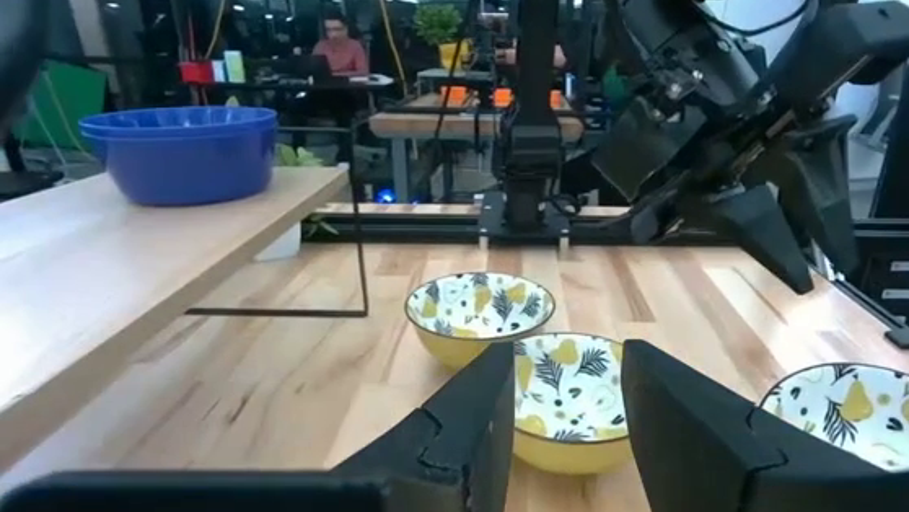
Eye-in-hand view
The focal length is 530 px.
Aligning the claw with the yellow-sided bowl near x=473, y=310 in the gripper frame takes 59 mm left and 140 mm down.
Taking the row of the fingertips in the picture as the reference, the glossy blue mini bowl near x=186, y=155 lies above it.
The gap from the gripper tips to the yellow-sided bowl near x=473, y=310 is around 379 mm.
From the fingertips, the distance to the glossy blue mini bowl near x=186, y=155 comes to 331 mm.
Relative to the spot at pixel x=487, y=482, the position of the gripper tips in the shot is higher.
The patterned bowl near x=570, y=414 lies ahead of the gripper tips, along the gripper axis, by 223 mm.
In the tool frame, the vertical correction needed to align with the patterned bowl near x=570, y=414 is 166 mm down.
